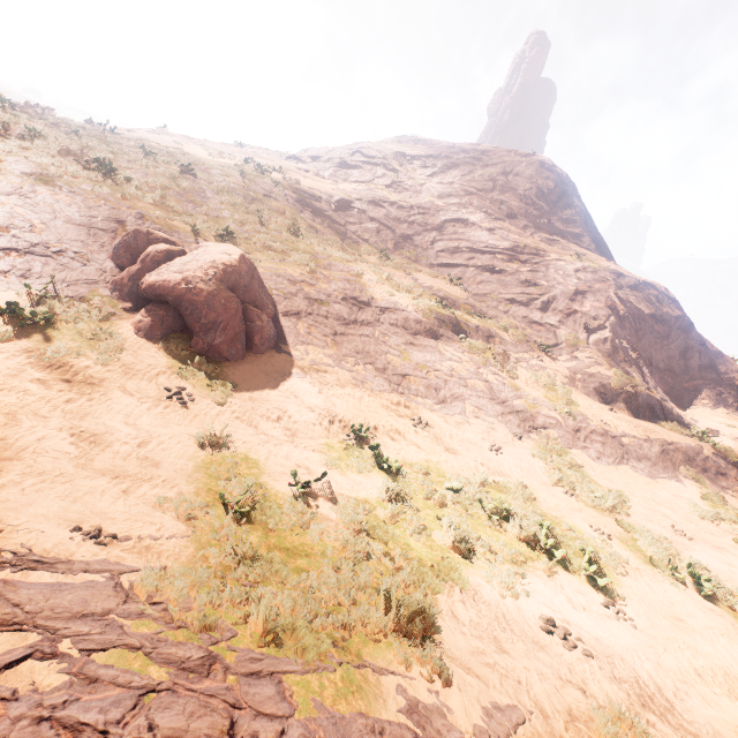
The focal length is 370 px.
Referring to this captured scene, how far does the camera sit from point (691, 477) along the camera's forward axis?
1515 centimetres

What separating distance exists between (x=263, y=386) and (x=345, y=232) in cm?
1704

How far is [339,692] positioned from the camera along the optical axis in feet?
9.77

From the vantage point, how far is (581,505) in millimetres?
10633

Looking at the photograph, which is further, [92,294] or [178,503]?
[92,294]

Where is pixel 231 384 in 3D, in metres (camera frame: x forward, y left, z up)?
(9.58, 3.58, -0.40)

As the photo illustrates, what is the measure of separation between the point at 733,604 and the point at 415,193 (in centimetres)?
3145

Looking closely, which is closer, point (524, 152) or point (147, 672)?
point (147, 672)

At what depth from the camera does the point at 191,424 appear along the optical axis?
793 cm

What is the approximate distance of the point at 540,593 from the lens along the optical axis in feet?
21.0

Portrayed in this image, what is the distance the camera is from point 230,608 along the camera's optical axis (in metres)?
3.46

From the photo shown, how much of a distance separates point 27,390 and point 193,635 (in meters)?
6.92

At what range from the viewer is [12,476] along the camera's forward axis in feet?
16.8

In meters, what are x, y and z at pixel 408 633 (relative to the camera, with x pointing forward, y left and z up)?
(4.12, -0.44, -2.96)

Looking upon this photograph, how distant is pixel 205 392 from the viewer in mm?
9141

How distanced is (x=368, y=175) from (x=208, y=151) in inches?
523

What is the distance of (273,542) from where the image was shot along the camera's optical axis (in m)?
5.35

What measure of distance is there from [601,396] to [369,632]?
17823 mm

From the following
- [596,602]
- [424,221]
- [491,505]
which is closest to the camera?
[596,602]

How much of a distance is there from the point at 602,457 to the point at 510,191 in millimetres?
29272

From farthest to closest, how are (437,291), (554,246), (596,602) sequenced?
1. (554,246)
2. (437,291)
3. (596,602)

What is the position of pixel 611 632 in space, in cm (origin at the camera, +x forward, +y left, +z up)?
(609, -401, -435)

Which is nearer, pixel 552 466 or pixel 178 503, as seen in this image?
pixel 178 503
